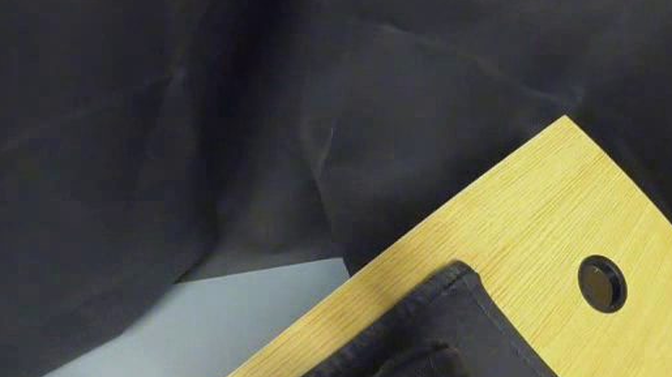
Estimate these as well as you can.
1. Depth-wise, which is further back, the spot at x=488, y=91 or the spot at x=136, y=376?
the spot at x=136, y=376
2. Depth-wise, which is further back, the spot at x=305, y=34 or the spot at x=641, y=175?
the spot at x=305, y=34
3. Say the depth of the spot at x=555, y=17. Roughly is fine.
39 centimeters
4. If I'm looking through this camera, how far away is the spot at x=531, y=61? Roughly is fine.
44 centimeters
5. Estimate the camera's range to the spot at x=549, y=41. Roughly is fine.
41 centimeters
